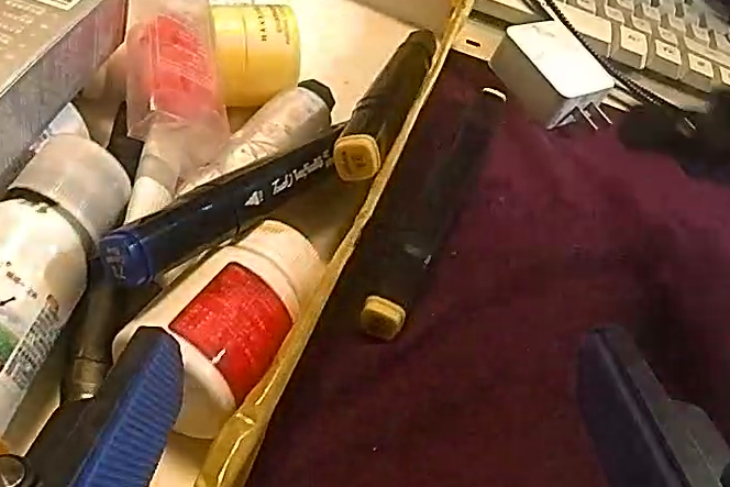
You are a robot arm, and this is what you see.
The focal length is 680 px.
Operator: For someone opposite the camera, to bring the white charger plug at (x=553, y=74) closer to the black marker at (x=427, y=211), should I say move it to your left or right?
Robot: right
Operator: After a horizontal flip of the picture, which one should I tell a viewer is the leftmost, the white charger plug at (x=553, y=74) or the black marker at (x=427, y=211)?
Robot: the white charger plug
